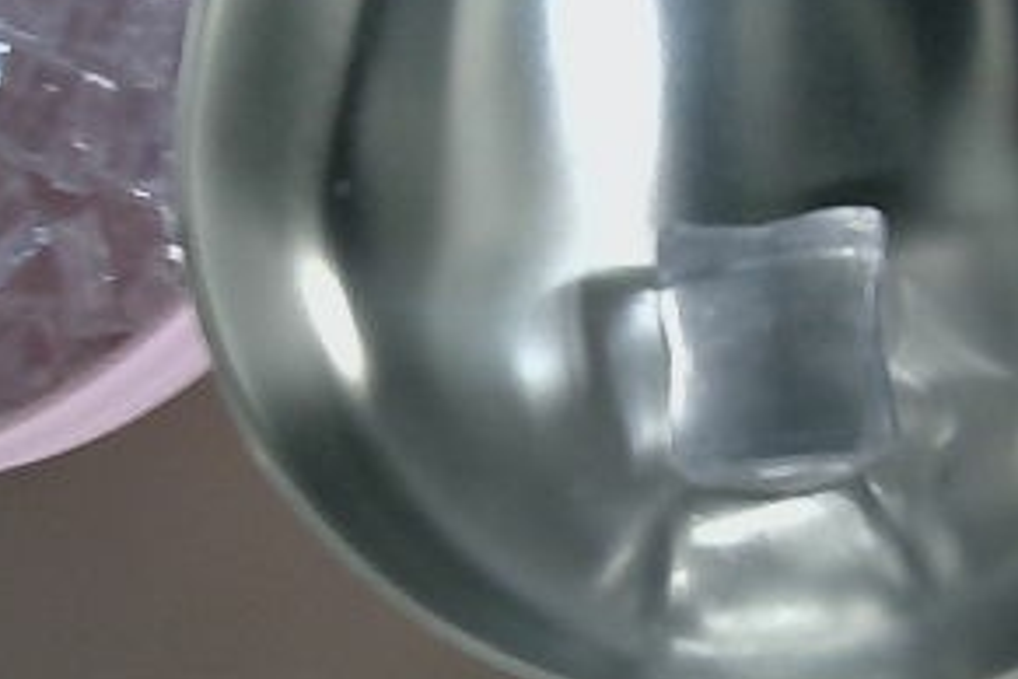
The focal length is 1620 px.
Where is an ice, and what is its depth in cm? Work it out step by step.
Location: (781, 393)
Endpoints: (769, 226), (784, 488)
Apparent size = sqrt((784 - 769)^2 + (488 - 226)^2) = 262 px
Physical size: about 2.3 cm
Distance = focal length * physical size / apparent size = 1620 * 2.3 / 262 = 14.2 cm
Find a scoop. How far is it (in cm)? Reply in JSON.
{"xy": [774, 183], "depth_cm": 14.8}
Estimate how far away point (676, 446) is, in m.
0.138
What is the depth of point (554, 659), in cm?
12.6
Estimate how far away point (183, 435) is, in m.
0.363
